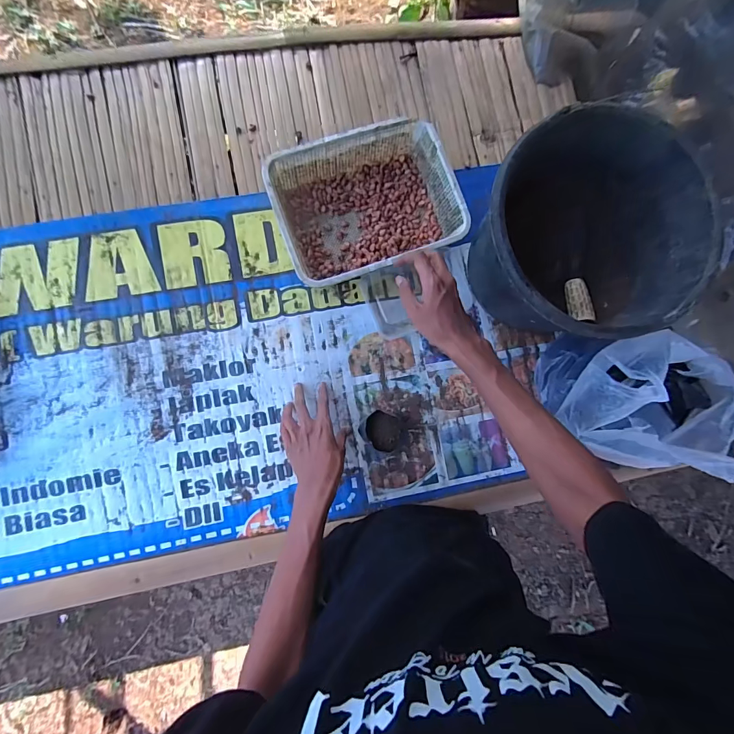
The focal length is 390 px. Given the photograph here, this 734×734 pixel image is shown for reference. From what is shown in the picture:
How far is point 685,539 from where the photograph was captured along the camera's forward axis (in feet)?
4.661

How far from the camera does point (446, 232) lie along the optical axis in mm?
662

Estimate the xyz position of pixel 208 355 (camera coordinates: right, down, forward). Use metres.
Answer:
(-0.262, -0.020, 0.635)

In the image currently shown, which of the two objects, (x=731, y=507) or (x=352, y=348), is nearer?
(x=352, y=348)

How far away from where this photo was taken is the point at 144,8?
1.454 meters

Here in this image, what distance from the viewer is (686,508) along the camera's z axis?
56.29 inches

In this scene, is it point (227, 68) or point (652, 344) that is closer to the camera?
point (652, 344)

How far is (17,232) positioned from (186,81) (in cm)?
37.5

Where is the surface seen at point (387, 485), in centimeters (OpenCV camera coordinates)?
(3.4, 19.7, 65.1)

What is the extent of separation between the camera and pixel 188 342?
2.087ft

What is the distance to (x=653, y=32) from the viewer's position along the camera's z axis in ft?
2.364

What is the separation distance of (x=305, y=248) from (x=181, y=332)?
9.75 inches

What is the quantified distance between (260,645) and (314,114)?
2.550 feet

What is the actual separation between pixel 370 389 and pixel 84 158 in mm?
610

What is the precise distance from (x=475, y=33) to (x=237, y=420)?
81.7cm

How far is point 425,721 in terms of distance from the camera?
232 millimetres

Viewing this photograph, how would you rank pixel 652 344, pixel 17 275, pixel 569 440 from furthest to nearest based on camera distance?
pixel 17 275 → pixel 652 344 → pixel 569 440

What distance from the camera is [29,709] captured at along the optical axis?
3.844ft

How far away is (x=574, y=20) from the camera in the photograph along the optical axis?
2.344 ft

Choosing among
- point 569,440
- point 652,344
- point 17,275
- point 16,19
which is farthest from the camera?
point 16,19

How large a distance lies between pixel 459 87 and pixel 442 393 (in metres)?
0.559

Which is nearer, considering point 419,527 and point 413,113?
point 419,527

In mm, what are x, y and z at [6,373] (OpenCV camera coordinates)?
(-566, 9, 605)
